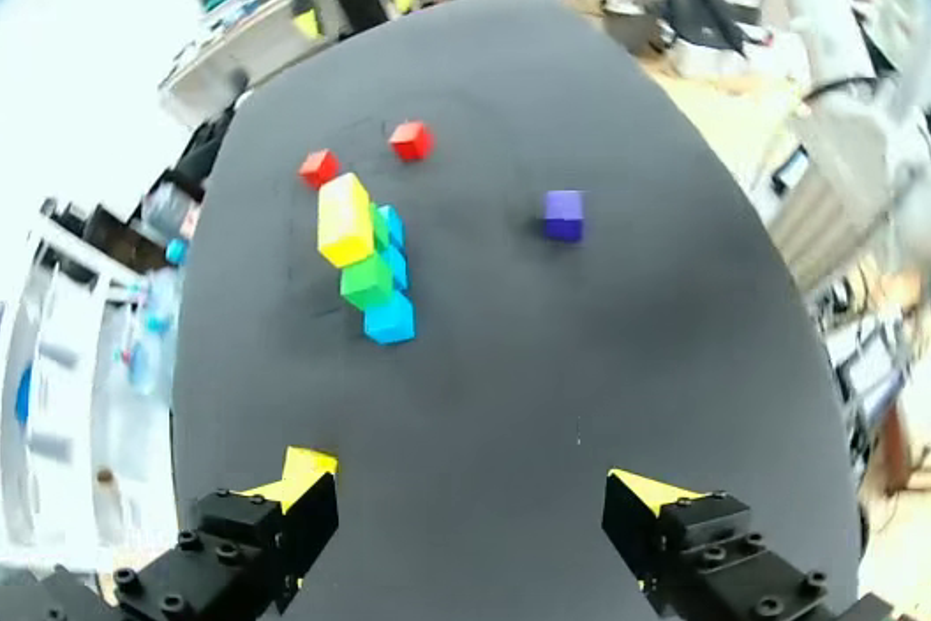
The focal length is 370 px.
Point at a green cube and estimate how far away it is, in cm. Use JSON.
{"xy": [367, 279], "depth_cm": 25.5}
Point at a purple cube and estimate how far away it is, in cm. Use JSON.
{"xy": [563, 203], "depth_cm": 27.1}
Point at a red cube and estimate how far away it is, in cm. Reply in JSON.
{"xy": [413, 142], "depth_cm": 33.9}
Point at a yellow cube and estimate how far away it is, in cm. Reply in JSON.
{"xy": [342, 200], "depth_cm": 24.7}
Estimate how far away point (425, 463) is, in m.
0.267
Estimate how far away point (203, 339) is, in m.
0.370
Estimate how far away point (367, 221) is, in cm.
25.9
